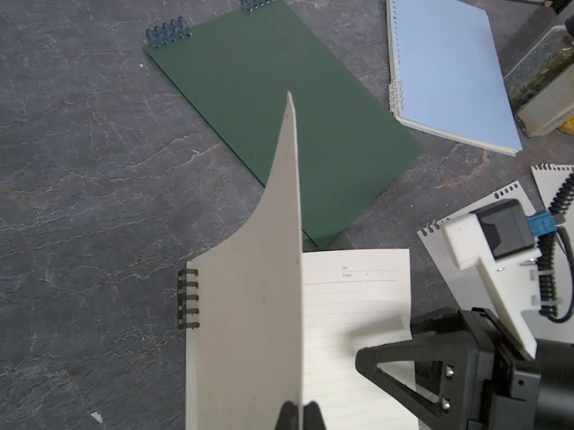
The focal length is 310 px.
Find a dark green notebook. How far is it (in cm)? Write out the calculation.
Location: (247, 56)
Edges: (213, 20), (372, 199)
Apparent size = sqrt((372 - 213)^2 + (199 - 20)^2) = 239 px
Physical size ≈ 26.3 cm
Distance = focal length * physical size / apparent size = 310 * 26.3 / 239 = 34.1 cm
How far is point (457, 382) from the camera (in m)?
0.189
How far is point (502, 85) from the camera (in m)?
0.443
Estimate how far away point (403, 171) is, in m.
0.347
